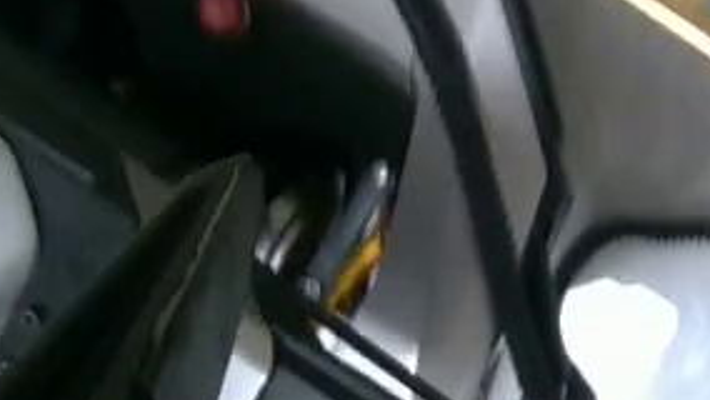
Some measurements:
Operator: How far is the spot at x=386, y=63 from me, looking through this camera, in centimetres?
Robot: 53.2 centimetres
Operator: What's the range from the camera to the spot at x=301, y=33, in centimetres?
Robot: 54.9 centimetres
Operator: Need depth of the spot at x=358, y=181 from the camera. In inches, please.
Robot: 21.9 inches
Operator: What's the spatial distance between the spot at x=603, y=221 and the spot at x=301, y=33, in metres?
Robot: 0.328 metres
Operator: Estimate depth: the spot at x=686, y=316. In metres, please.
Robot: 0.702 metres
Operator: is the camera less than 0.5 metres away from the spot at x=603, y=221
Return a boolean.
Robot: false
